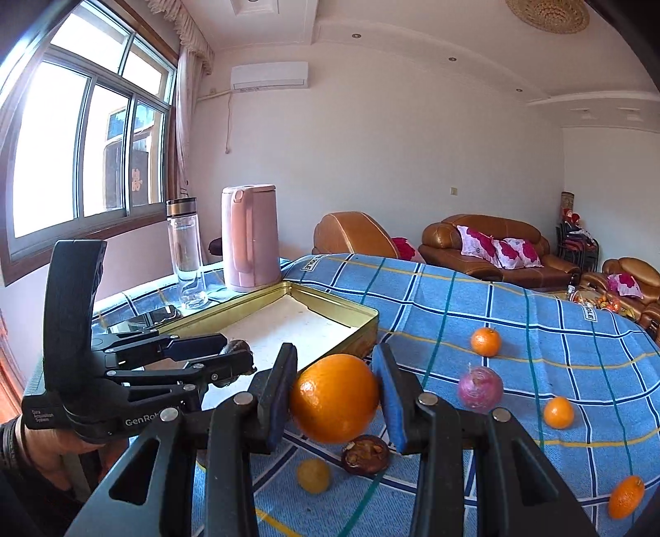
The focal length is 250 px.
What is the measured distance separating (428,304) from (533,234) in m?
3.398

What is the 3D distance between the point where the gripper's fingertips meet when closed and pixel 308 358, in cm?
20.0

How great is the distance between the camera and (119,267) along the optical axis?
1155 mm

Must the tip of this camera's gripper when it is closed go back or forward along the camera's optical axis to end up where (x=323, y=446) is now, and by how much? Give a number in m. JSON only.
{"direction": "forward", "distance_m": 0.065}

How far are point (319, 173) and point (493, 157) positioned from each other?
2302 millimetres

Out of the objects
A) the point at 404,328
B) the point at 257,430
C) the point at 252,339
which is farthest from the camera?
the point at 404,328

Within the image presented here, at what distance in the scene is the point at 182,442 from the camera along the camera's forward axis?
55 mm

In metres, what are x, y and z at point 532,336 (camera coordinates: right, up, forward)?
(0.333, -0.086, 0.319)

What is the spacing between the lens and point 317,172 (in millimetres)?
2405

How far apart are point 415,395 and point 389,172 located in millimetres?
2771

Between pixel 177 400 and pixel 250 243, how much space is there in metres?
0.416

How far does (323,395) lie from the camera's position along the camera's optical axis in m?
0.087

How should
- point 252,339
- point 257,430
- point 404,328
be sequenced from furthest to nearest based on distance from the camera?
point 404,328
point 252,339
point 257,430

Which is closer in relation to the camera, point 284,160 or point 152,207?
point 152,207

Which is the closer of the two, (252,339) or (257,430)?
(257,430)

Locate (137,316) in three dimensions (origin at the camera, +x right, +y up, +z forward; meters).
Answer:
(-0.384, -0.062, 0.388)

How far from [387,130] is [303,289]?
2592 millimetres

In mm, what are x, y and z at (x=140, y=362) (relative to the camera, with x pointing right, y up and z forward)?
(-154, -62, 152)

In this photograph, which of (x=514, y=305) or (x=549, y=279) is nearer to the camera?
(x=514, y=305)

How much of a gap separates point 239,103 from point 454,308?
2.774m

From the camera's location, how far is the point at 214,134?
2095mm

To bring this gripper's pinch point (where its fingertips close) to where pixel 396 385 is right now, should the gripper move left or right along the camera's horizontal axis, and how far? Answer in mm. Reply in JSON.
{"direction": "right", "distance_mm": 21}

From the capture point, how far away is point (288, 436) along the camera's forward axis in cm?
20.4

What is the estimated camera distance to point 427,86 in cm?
214.7

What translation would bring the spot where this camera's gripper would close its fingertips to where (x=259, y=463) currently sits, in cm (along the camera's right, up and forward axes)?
(-6.4, -11.8, 4.3)

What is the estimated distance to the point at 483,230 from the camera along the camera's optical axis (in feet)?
8.178

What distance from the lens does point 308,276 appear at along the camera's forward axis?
557 mm
